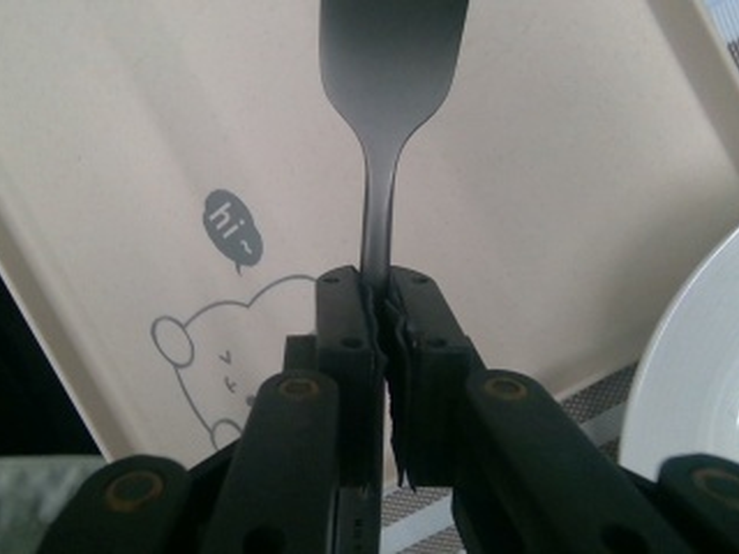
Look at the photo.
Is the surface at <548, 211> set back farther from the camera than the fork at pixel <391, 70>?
Yes.
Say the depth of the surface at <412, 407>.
About 78 millimetres.
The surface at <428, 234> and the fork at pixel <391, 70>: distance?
About 110 millimetres.
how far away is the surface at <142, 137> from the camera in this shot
About 191 millimetres.
